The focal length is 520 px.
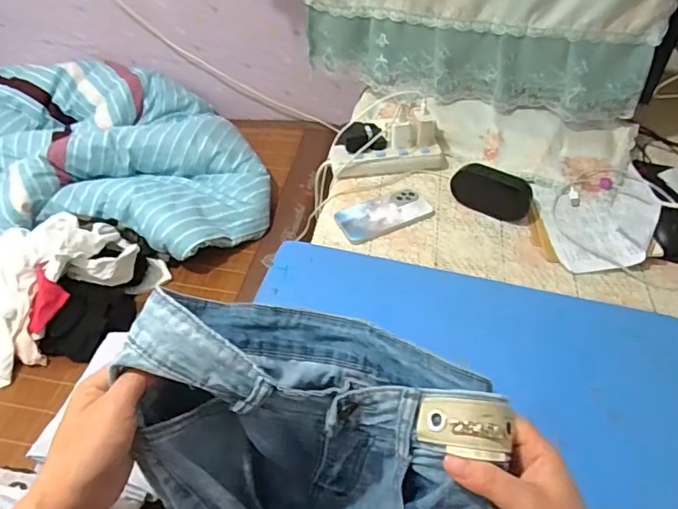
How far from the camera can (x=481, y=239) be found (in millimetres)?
874

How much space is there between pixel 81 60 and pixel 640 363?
1.654m

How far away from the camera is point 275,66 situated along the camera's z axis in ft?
5.178

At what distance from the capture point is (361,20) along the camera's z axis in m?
1.046

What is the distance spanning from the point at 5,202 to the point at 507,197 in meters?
1.153

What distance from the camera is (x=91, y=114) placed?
1.496 metres

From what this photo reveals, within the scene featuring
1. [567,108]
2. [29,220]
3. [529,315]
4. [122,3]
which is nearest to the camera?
[529,315]

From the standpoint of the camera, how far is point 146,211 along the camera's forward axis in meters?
1.215

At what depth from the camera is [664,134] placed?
109.6 cm

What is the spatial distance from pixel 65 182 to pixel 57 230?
191 millimetres

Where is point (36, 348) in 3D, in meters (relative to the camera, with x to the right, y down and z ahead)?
(-0.637, 0.199, 1.088)

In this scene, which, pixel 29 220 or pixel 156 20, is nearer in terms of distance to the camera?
pixel 29 220

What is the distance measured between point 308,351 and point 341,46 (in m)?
0.848

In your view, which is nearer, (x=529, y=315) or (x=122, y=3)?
(x=529, y=315)

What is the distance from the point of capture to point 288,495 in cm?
50.2

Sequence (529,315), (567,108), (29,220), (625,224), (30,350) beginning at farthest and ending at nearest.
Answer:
1. (29,220)
2. (30,350)
3. (567,108)
4. (625,224)
5. (529,315)

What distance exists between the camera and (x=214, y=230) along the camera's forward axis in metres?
1.238

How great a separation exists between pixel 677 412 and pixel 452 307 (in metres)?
0.308

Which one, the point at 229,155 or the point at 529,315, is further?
the point at 229,155

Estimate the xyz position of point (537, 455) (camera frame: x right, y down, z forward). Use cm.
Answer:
(13.2, 13.4, 34.3)

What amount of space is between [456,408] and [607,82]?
811mm

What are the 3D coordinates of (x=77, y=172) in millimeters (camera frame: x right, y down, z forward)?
(-655, -205, 1295)

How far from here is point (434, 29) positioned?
39.54 inches
